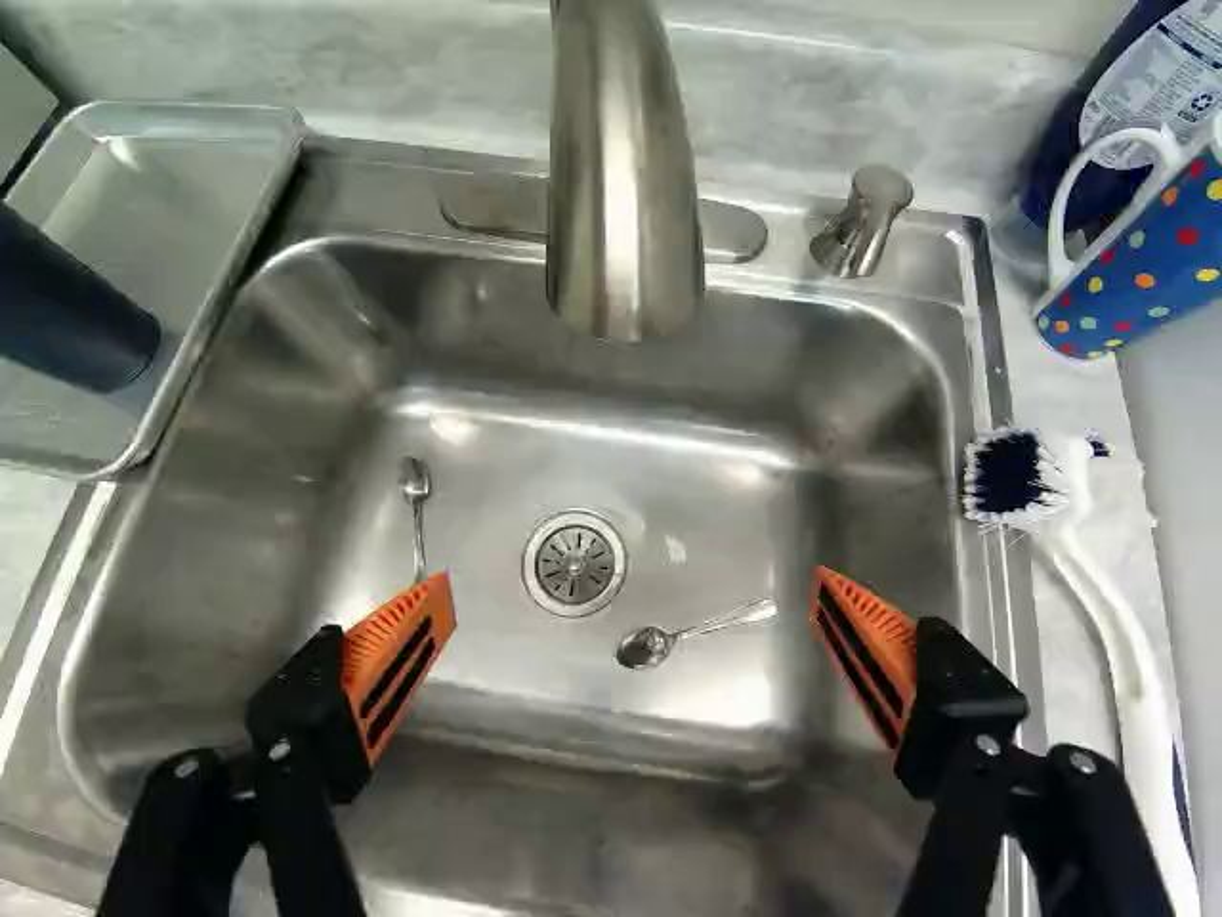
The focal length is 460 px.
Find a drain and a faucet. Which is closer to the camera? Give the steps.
Drain: pixel (573, 566), depth ≈ 50.9 cm
Faucet: pixel (623, 213), depth ≈ 12.8 cm
Comparison: 12.8 < 50.9
Closer to the camera: faucet
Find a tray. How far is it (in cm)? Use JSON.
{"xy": [201, 213], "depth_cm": 36.5}
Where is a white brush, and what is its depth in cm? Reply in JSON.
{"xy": [1121, 631], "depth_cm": 25.6}
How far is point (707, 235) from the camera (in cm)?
35.8
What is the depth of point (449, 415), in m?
0.53
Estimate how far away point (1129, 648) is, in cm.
25.3
